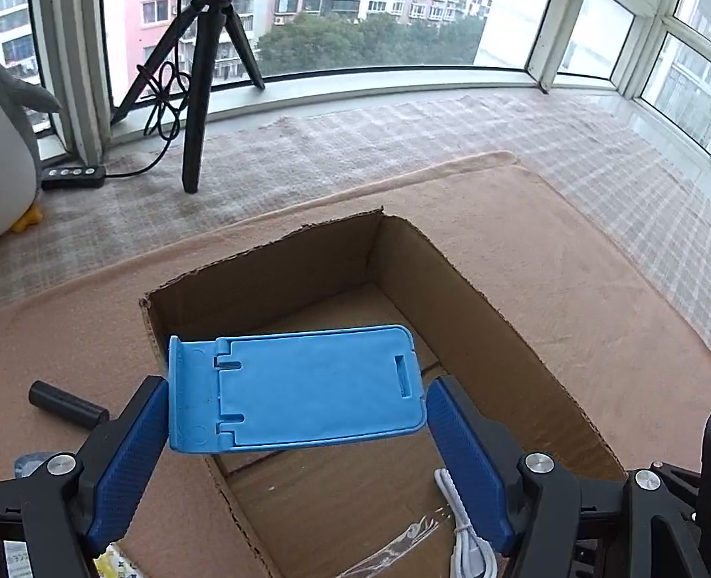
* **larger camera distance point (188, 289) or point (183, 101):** Point (183, 101).
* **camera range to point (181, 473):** 19 centimetres.
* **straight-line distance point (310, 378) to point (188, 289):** 11 centimetres.
